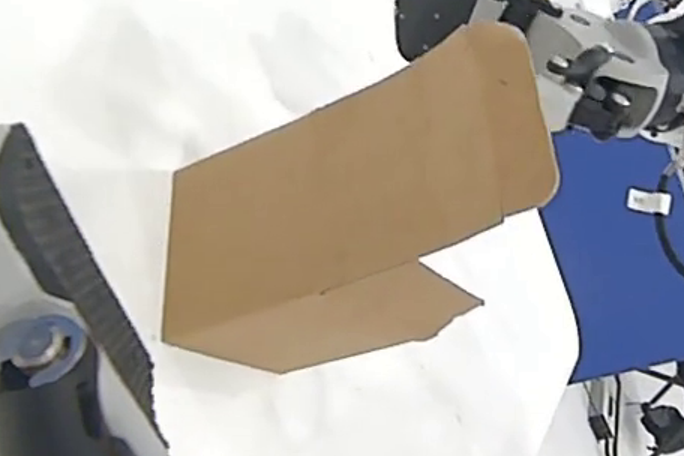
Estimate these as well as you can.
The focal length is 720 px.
I'd like to know the width of the cardboard at column 303, row 233.
=> About 110 millimeters.
distance from camera to the cardboard at column 303, row 233?
=> It's 281 millimeters away.
